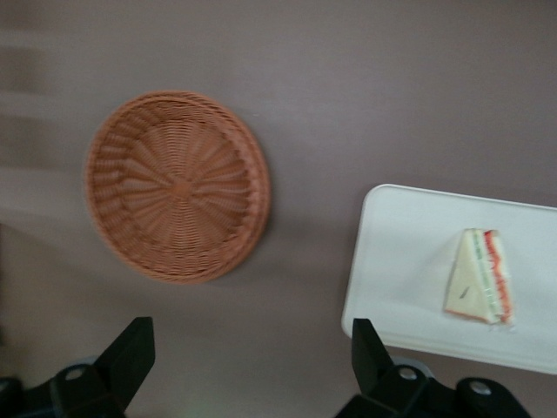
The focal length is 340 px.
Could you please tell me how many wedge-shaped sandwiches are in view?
Just one

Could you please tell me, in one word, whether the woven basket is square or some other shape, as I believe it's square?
Round

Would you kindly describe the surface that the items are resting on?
A plain greyish surface

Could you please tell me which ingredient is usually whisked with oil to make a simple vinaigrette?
Vinegar

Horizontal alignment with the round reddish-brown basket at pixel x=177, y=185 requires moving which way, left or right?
left

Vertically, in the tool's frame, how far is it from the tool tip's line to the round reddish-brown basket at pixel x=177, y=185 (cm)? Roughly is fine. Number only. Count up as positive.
3

